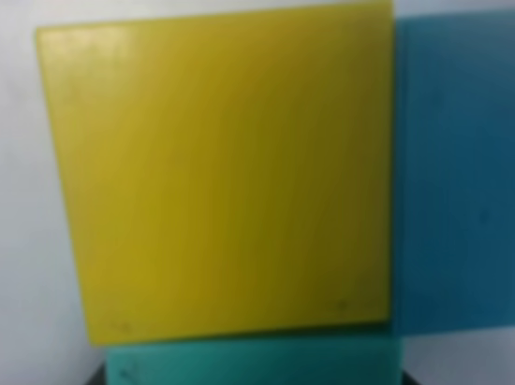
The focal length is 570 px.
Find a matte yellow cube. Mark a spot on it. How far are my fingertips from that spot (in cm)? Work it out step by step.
Where the fingertips would meet: at (230, 366), depth ≈ 12.0 cm
Matte yellow cube: at (223, 140), depth ≈ 8.0 cm
Ahead = object depth - fingertip depth = 8.0 - 12.0 = -4.0 cm
Right of the fingertips ≈ -0.2 cm
Down from the fingertips ≈ -4.2 cm
Straight-line distance = sqrt(ahead^2 + right^2 + down^2) = sqrt((-4.0)^2 + (-0.2)^2 + (-4.2)^2) = 5.8 cm
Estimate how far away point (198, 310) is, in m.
0.088
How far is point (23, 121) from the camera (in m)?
0.108
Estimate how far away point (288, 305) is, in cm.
8.8
